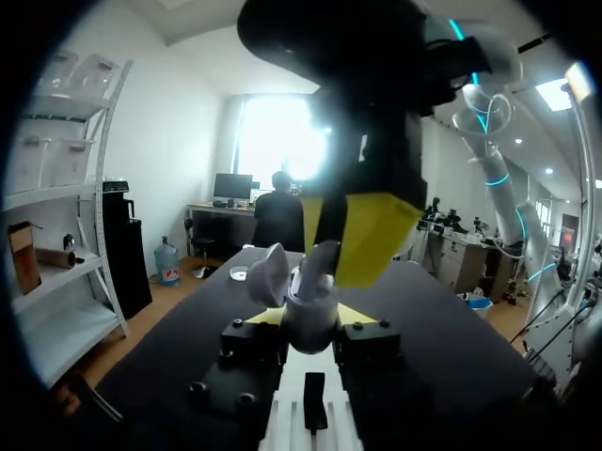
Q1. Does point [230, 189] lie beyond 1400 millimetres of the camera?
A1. yes

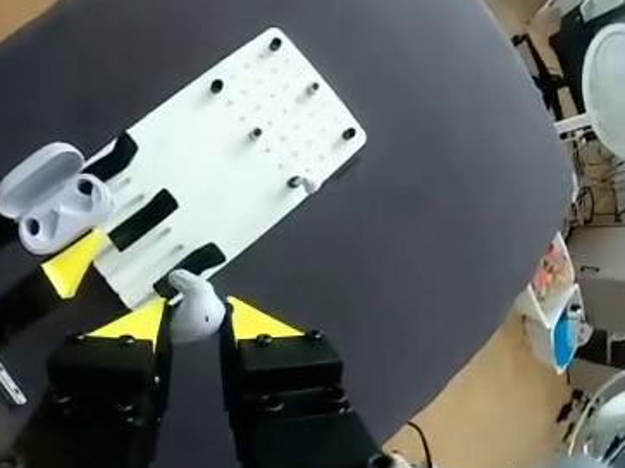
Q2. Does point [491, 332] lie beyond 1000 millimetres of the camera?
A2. no

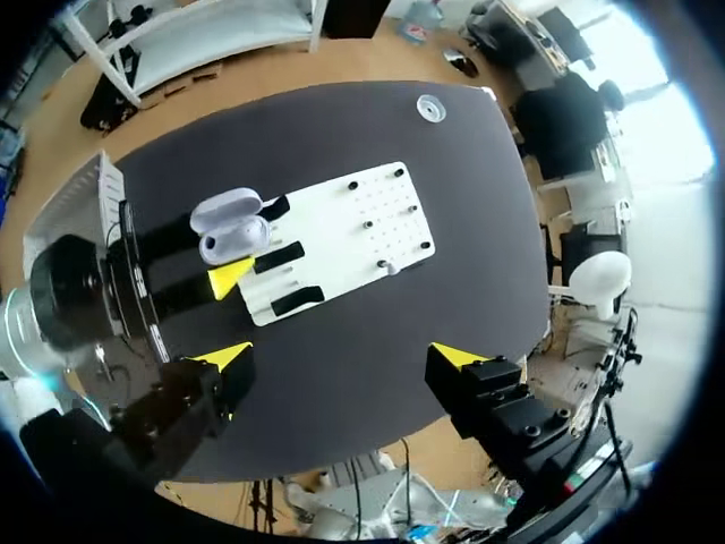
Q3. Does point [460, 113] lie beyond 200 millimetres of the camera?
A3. yes

